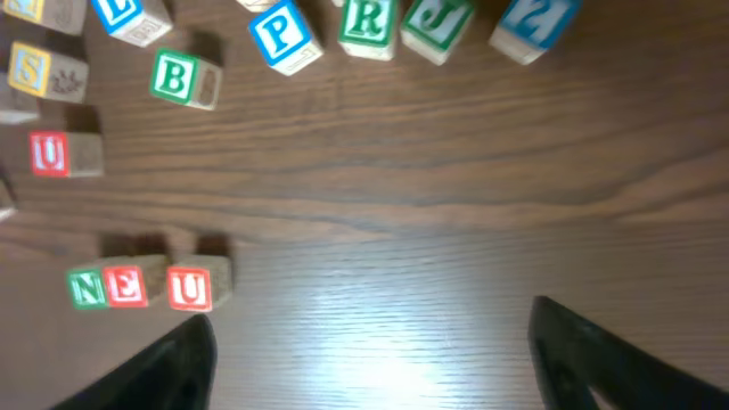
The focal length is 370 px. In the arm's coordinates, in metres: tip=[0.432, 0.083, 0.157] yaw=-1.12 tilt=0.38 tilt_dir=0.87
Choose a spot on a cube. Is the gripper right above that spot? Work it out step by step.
Cube: at (279, 29)
Going straight down, the gripper lands at: (400, 235)
Error right in the image ~ -0.071 m
Error up in the image ~ 0.127 m
Image right, in the arm's axes = (cos(yaw), sin(yaw)) = (cos(-1.12), sin(-1.12)) = (0.436, -0.900)
Image up, in the arm's axes = (-sin(yaw), cos(yaw)) = (0.900, 0.436)
Move = error right * image right + error up * image up = -0.071 * (0.436, -0.900) + 0.127 * (0.900, 0.436) = (0.083, 0.119) m
Goal = tip + move = (0.432, 0.083) + (0.083, 0.119) = (0.515, 0.202) m
Distance to move = sqrt(0.083**2 + 0.119**2) = 0.145 m
Lined up (within 0.02 m)? 0.145 >= 0.02, so no
